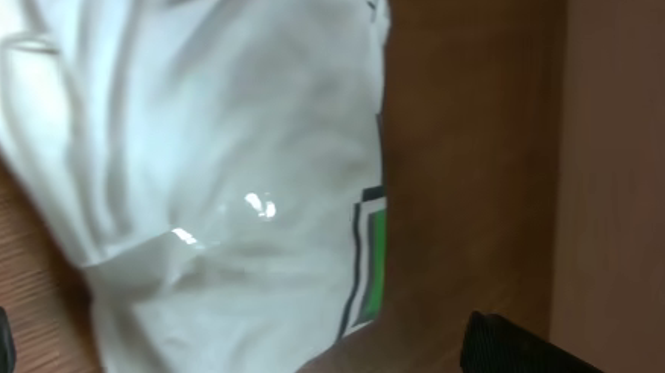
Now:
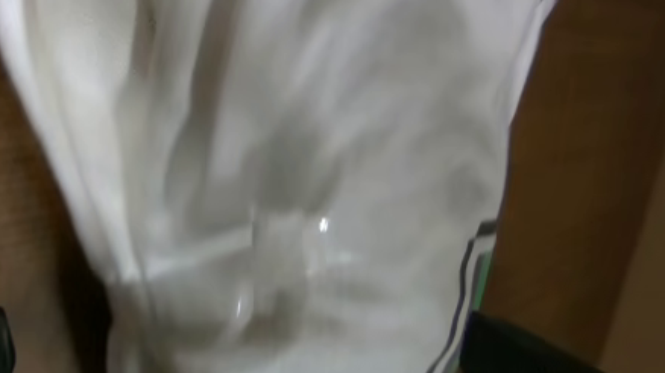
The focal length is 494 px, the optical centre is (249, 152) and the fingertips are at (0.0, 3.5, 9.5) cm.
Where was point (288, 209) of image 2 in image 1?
[192, 202]
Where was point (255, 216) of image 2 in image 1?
[169, 210]
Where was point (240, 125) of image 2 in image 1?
[143, 155]
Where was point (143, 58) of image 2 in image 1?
[75, 128]
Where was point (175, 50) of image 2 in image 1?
[91, 120]
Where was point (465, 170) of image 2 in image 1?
[335, 154]
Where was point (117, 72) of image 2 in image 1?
[61, 138]
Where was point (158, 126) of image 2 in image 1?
[90, 164]
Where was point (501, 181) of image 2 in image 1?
[377, 157]
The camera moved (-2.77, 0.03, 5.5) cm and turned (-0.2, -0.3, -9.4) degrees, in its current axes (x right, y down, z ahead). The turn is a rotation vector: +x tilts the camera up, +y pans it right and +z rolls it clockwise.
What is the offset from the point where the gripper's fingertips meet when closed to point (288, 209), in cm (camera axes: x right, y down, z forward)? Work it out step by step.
Match in image 1: (192, 202)
Lens distortion: small
With the camera's turn undone = (192, 202) rotated by (0.2, 0.3, 9.4) degrees = (187, 190)
Parallax in x = 187 - 288 = -101 px
Pixels from centre = 187 - 249 = -62 px
Depth = (focal length * move right - pixels from centre * move ahead) / parallax = (494 * (-2.77) - (-62) * 5.5) / (-101) = (-1368.38 - (-341)) / (-101) = -1027.38 / (-101) = 10.2 cm
Right of the camera = (x - centre x) * depth / focal length = (288 - 249) * 10.2 / 494 = 0.8 cm
Down from the camera = (y - centre y) * depth / focal length = (209 - 152) * 10.2 / 494 = 1.2 cm
Offset = (right, down, depth) - fingertips = (0.8, 1.2, 10.2) - (0.0, 3.5, 9.5) = (0.8, -2.3, 0.7) cm
If I closed now, would that point be between the fingertips? no
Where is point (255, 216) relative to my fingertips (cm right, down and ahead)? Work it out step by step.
Match in image 1: (169, 210)
Lens distortion: small
With the camera's turn undone = (169, 210) rotated by (0.2, 0.3, 9.4) degrees = (163, 195)
Parallax in x = 163 - 255 = -92 px
Pixels from centre = 163 - 249 = -86 px
Depth = (focal length * move right - pixels from centre * move ahead) / parallax = (494 * (-2.77) - (-86) * 5.5) / (-92) = (-1368.38 - (-473)) / (-92) = -895.38 / (-92) = 9.7 cm
Right of the camera = (x - centre x) * depth / focal length = (255 - 249) * 9.7 / 494 = 0.1 cm
Down from the camera = (y - centre y) * depth / focal length = (216 - 152) * 9.7 / 494 = 1.3 cm
Offset = (right, down, depth) - fingertips = (0.1, 1.3, 9.7) - (0.0, 3.5, 9.5) = (0.1, -2.2, 0.2) cm
If I closed now, would that point be between the fingertips? no
